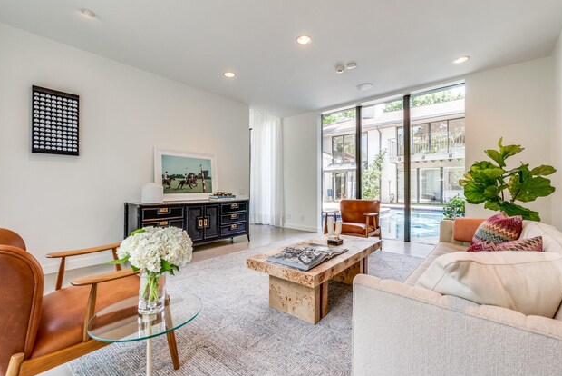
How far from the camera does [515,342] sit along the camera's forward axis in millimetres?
688

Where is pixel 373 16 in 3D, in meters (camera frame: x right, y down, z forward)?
(0.96, -1.76, 2.55)

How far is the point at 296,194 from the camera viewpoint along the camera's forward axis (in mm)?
6067

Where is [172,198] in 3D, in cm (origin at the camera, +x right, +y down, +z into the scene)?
(-177, 17, 410)

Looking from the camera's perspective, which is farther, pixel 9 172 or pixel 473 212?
pixel 473 212

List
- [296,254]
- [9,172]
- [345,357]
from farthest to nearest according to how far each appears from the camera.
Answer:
1. [9,172]
2. [296,254]
3. [345,357]

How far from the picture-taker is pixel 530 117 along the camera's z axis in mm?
3438

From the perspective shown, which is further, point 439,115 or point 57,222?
point 439,115

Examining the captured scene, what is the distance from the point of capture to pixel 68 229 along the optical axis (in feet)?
10.4

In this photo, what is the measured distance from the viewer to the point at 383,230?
16.2ft

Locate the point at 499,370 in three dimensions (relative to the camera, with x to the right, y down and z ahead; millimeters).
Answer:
(618, 515, 702)

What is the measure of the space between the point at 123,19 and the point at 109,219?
8.12 feet

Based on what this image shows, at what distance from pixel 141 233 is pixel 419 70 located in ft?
13.8

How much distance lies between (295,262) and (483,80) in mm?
4136

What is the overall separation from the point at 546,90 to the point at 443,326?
14.3ft

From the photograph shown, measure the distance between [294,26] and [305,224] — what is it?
13.7ft

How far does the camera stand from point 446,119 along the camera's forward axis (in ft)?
13.8

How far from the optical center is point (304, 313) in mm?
1950

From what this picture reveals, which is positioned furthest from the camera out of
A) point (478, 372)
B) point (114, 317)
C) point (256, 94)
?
point (256, 94)

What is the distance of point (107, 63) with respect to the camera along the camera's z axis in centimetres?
349

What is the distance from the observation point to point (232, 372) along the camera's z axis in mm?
1417

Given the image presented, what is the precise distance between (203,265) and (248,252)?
83cm
